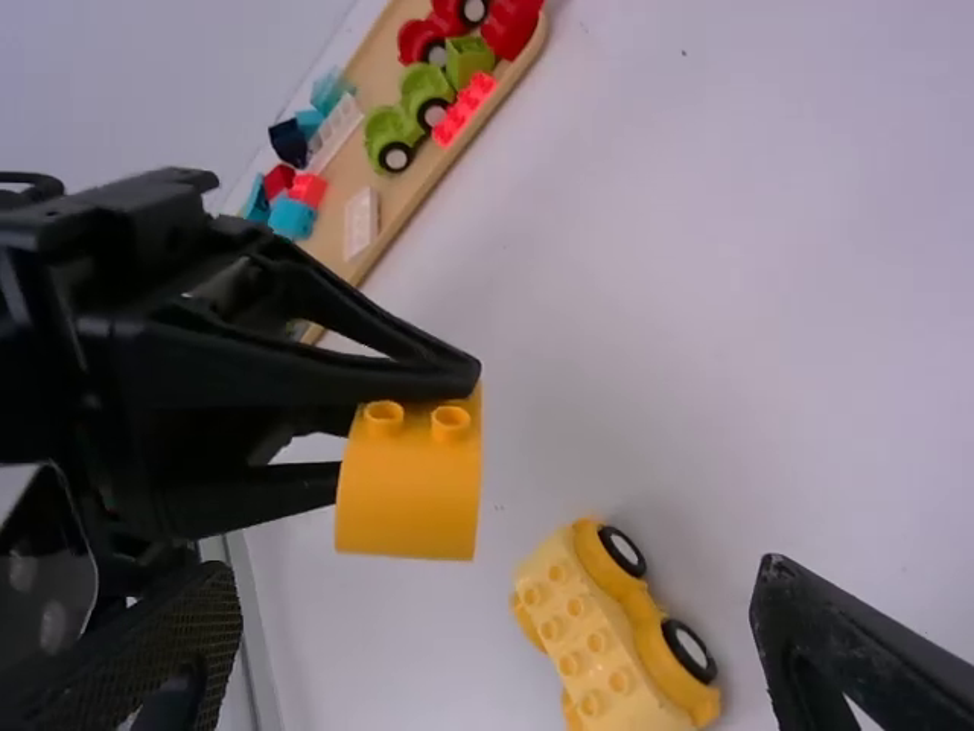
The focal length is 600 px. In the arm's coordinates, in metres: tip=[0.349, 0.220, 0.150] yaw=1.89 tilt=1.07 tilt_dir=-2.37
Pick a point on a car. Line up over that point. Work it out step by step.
Car: pixel (633, 669)
Spot straight below the gripper: (806, 628)
Error right in the picture ≈ -0.054 m
Error up in the picture ≈ -0.013 m
Picture right, in the arm's axes = (cos(yaw), sin(yaw)) = (cos(1.89), sin(1.89)) = (-0.314, 0.949)
Picture up, in the arm's axes = (-sin(yaw), cos(yaw)) = (-0.949, -0.314)
Move = error right × picture right + error up × picture up = -0.054 × (-0.314, 0.949) + (-0.013) × (-0.949, -0.314) = (0.029, -0.047) m
Goal = tip + move = (0.349, 0.220) + (0.029, -0.047) = (0.378, 0.173) m
Distance to move = √(0.029² + (-0.047)²) = 0.055 m
Lined up before the move (within 0.02 m)? 0.055 ≥ 0.02, so no
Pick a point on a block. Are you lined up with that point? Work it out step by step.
Block: pixel (407, 501)
Spot straight below the gripper: (806, 628)
Error right in the picture ≈ -0.036 m
Error up in the picture ≈ 0.022 m
Picture right, in the arm's axes = (cos(yaw), sin(yaw)) = (cos(1.89), sin(1.89)) = (-0.314, 0.949)
Picture up, in the arm's axes = (-sin(yaw), cos(yaw)) = (-0.949, -0.314)
Move = error right × picture right + error up × picture up = -0.036 × (-0.314, 0.949) + 0.022 × (-0.949, -0.314) = (-0.010, -0.041) m
Goal = tip + move = (0.349, 0.220) + (-0.010, -0.041) = (0.339, 0.179) m
Distance to move = √((-0.010)² + (-0.041)²) = 0.042 m
Lined up (within 0.02 m)? 0.042 ≥ 0.02, so no
